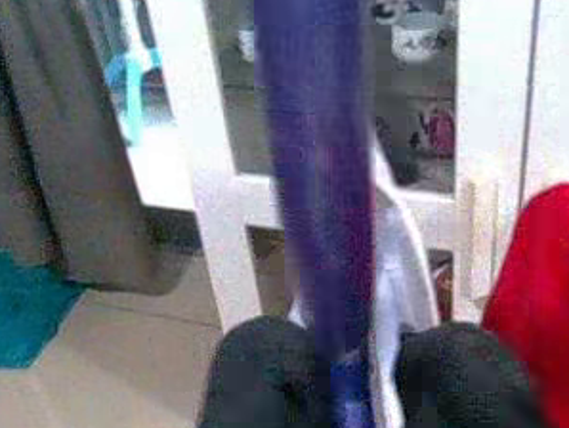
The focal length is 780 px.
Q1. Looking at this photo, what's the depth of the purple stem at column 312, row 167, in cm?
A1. approximately 7.2 centimeters

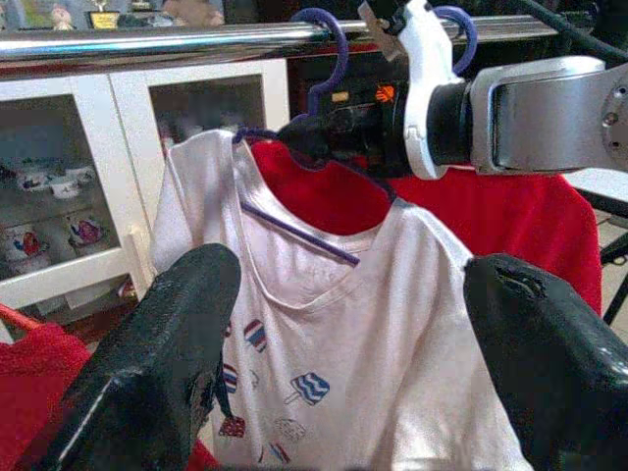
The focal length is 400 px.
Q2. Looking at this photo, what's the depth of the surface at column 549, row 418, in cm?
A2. approximately 6.9 centimeters

